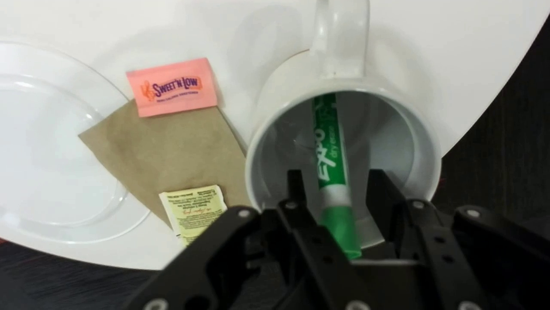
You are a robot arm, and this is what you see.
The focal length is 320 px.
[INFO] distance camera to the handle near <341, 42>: 12.9 cm
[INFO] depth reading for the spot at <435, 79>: 23.7 cm
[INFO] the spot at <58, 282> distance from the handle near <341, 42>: 167.3 cm
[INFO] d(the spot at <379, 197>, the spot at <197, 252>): 9.1 cm
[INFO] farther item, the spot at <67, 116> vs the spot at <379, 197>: the spot at <67, 116>
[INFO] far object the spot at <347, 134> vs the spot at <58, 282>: the spot at <58, 282>
